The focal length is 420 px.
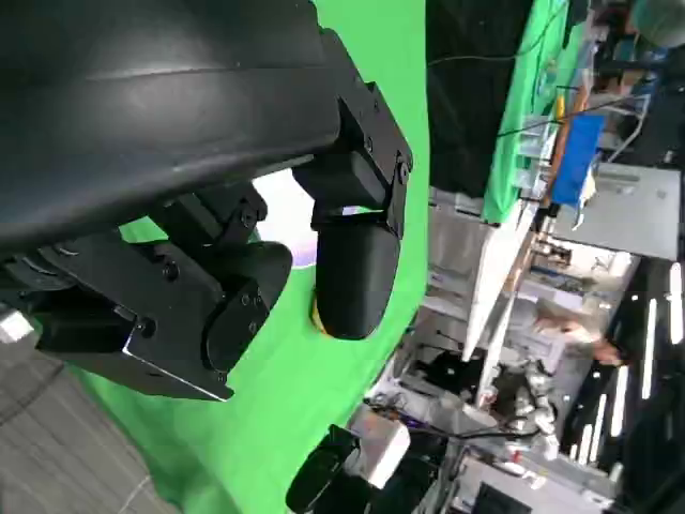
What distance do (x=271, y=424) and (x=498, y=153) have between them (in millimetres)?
830

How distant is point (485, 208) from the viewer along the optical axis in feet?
3.725

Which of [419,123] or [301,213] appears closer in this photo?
[301,213]

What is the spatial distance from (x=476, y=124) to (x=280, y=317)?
0.778 m

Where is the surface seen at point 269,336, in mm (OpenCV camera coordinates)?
(-87, 87, 467)

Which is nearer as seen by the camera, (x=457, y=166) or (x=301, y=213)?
(x=301, y=213)

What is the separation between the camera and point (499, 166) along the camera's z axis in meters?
1.047

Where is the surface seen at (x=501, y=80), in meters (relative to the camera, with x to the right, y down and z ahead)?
(0.342, -0.399, 0.936)

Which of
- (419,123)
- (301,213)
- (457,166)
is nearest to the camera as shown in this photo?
(301,213)

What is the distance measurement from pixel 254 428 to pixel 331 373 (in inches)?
6.82

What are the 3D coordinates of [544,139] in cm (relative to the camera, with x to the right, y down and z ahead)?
(47.1, -28.7, 100.8)

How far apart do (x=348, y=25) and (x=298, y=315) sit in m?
0.333

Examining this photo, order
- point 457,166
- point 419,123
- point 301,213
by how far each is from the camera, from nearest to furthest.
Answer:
1. point 301,213
2. point 419,123
3. point 457,166

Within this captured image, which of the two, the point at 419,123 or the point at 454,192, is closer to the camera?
the point at 419,123

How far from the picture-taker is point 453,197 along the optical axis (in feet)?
3.918

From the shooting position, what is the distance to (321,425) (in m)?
0.648

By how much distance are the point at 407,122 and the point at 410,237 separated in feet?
0.743

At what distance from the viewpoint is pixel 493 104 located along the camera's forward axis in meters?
0.976

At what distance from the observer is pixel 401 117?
627 millimetres

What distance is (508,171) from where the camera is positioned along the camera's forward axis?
1045 mm

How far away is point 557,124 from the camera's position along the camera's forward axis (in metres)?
1.066

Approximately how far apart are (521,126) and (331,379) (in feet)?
2.439

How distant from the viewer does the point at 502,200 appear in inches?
43.28
